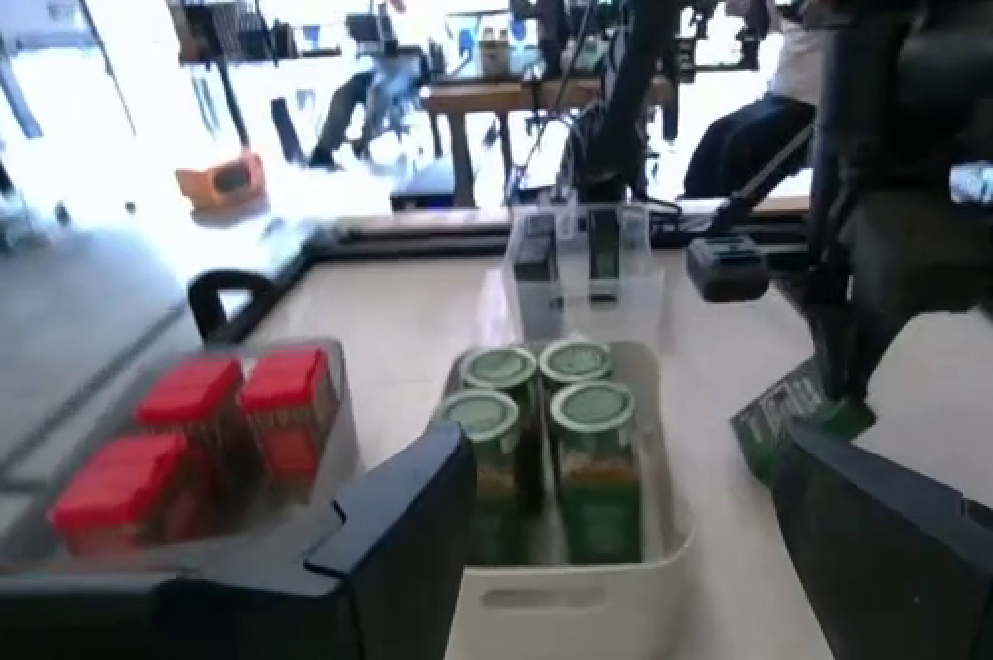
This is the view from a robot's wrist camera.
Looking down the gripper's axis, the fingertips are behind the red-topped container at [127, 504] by 0.182m.
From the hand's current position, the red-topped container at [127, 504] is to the left.
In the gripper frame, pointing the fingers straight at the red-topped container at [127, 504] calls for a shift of 0.235m left and 0.134m down.
